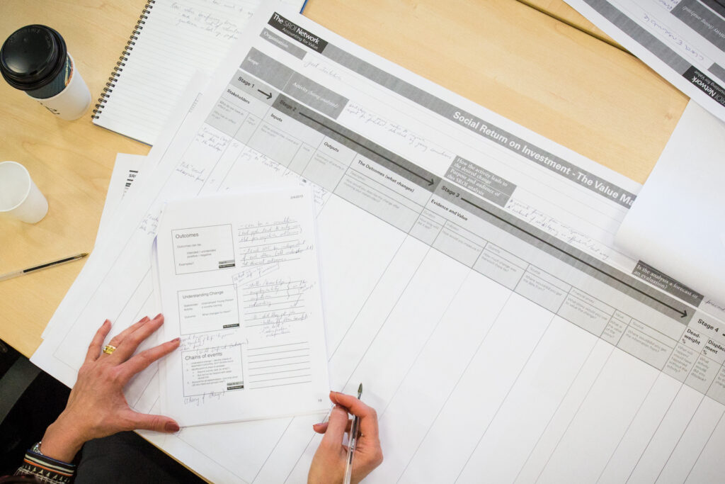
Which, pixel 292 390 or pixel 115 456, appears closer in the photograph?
pixel 292 390

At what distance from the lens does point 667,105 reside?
2.47ft

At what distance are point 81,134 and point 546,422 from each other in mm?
902

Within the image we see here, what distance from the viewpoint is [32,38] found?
2.21 feet

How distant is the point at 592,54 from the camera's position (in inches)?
30.1

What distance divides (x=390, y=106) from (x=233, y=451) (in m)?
0.60

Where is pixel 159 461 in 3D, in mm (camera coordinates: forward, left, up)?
(853, 380, -411)

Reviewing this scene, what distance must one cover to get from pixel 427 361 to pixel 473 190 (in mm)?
284

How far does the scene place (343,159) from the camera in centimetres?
77

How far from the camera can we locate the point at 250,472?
27.1 inches

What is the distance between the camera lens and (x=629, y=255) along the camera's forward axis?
2.39 ft

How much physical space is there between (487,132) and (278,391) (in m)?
0.53

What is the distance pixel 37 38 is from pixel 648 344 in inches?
40.9

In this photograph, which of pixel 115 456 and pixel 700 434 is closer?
pixel 700 434

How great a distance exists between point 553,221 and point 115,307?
0.72 meters

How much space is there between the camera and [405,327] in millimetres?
717

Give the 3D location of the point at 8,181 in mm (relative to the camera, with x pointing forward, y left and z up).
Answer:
(739, 574, 98)

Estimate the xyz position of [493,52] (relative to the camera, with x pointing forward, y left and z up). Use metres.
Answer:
(0.77, -0.22, 0.32)

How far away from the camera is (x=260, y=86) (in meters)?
0.78

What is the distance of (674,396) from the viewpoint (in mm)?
701
